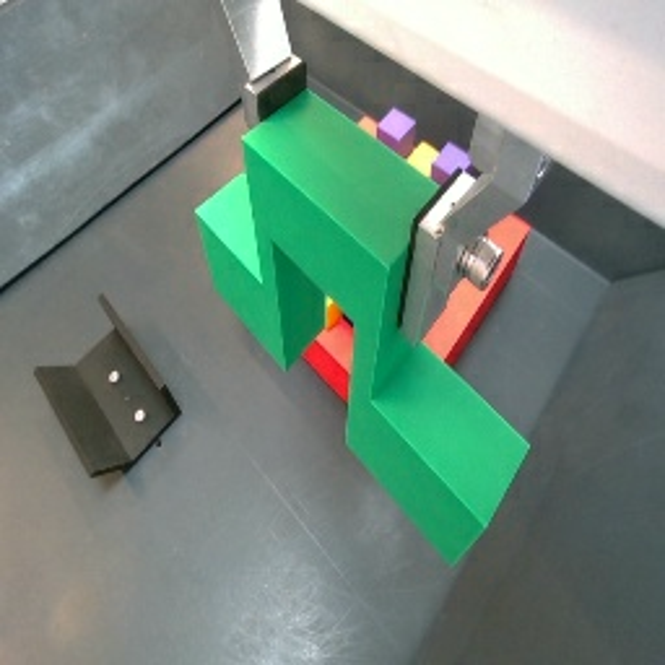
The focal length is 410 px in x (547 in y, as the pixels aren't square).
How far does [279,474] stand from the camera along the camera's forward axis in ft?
1.27

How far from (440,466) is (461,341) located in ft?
0.88

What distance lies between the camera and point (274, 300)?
0.18m

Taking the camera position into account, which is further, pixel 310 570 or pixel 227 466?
pixel 227 466

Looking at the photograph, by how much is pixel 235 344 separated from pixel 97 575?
0.21 metres

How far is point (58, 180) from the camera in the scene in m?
0.52

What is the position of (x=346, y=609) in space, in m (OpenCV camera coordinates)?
(0.018, 0.174, 0.337)

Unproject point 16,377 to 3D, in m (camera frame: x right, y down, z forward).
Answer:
(-0.341, 0.038, 0.444)

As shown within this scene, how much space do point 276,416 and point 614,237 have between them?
393 millimetres

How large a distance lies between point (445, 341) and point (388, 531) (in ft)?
0.46

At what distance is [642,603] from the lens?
0.24 meters

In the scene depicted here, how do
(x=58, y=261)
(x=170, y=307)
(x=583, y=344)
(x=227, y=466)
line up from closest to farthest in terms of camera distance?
(x=227, y=466)
(x=583, y=344)
(x=170, y=307)
(x=58, y=261)

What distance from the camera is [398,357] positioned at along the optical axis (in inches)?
6.14

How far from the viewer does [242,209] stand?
0.20 metres

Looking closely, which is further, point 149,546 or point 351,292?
point 149,546

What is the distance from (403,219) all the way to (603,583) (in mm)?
258

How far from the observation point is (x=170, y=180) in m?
0.57

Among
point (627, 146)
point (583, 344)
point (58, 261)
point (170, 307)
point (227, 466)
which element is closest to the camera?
point (627, 146)

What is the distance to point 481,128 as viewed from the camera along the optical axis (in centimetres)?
9.4

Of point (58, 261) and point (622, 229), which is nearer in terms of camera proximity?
point (622, 229)

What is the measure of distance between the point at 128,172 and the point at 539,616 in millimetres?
593

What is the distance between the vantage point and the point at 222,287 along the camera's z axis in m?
0.22

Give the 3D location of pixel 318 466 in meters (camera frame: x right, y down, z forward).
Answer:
(-0.007, 0.097, 0.389)
